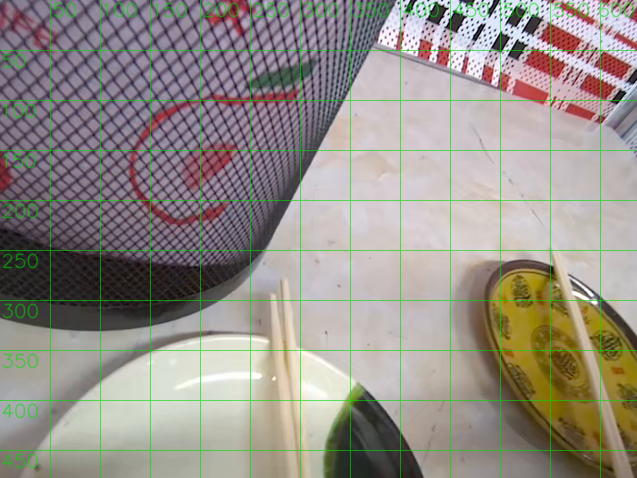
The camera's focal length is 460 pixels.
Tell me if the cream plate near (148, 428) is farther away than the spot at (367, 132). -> no
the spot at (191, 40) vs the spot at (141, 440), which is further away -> the spot at (141, 440)
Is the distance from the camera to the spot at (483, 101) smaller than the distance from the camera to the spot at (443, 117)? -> no
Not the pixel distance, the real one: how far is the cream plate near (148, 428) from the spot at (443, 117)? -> 40.9 centimeters
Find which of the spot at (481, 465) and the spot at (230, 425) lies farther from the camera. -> the spot at (481, 465)
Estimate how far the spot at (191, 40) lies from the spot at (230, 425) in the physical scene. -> 13.6 centimeters
